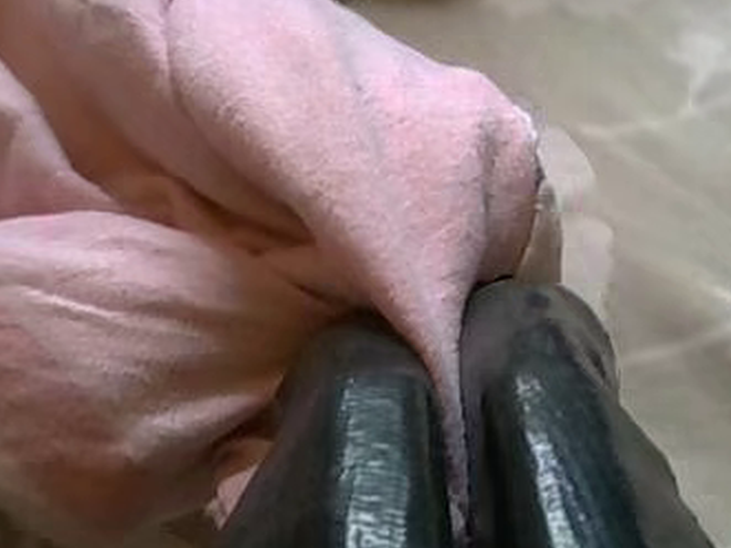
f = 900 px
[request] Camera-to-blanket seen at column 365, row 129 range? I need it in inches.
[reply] 3.8
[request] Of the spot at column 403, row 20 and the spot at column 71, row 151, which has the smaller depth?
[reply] spot at column 71, row 151
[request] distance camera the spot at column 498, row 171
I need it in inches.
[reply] 3.9
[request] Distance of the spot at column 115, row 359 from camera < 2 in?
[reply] no
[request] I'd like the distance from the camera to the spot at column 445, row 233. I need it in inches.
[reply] 3.4
